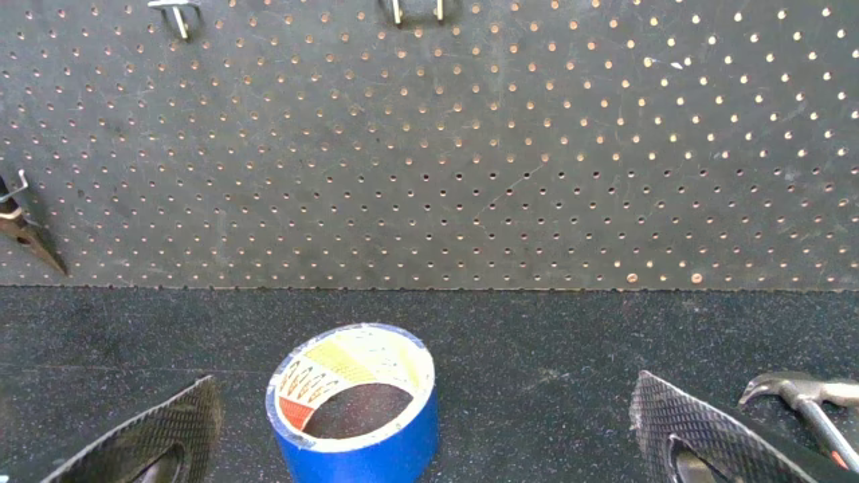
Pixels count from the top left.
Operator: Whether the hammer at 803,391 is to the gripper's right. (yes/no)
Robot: yes
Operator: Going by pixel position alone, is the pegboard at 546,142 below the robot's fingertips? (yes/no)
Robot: no
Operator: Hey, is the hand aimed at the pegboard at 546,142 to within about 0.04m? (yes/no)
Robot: no
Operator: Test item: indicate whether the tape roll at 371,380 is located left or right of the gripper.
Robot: left
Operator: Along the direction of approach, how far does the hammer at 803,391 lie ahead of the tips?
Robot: around 0.120m
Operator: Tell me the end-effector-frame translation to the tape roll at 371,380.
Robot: 0.041m to the left; 0.149m down; 0.146m forward
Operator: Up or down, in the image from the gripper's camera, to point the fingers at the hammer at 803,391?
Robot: down
